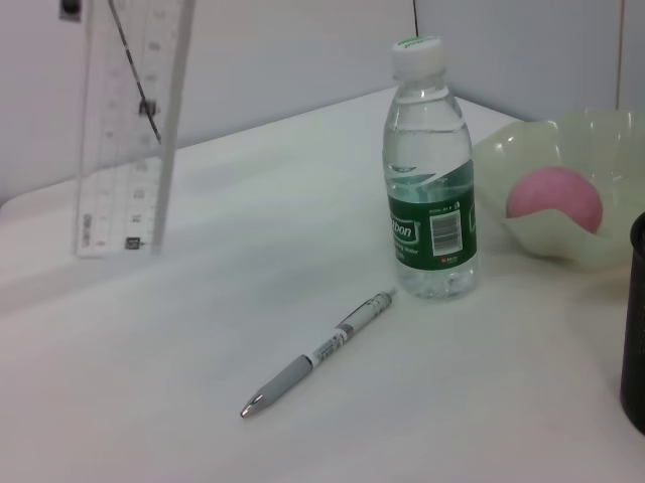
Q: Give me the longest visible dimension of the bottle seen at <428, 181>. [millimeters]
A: Approx. 181mm.
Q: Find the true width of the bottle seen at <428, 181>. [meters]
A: Approx. 0.057m.
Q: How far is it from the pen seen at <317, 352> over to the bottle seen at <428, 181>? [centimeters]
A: Approx. 13.4cm.
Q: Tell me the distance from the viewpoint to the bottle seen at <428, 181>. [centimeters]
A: Approx. 39.7cm.
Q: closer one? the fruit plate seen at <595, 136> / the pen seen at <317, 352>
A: The pen.
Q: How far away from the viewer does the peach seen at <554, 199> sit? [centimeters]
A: Approx. 44.1cm.
